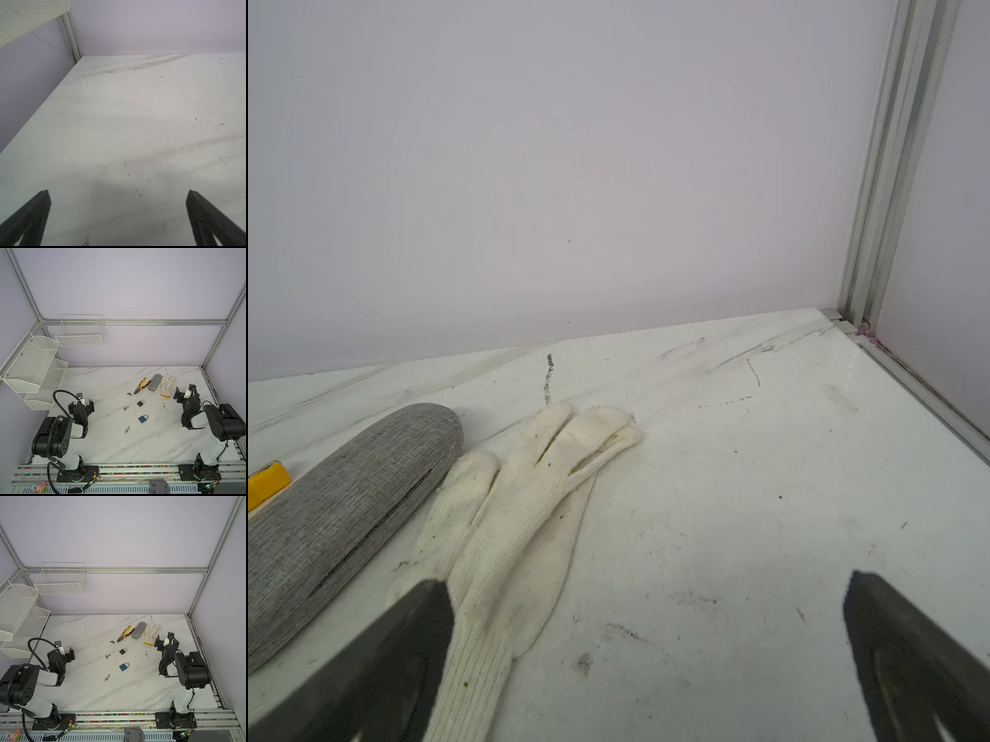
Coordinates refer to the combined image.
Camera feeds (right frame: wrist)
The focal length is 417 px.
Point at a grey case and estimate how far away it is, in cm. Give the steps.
Location: (301, 545)
Edges: (264, 506), (339, 592)
Size in pixels = √((339 - 264)² + (592 - 506)²) = 114 px
Physical size ≈ 5.7 cm
Distance from the camera = focal length × physical size / size in pixels = 417 × 5.7 / 114 = 20.9 cm
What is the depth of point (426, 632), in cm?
8.6
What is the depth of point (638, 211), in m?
0.383
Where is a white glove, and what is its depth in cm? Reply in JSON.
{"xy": [519, 514], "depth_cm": 22.1}
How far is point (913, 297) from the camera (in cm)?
38.8
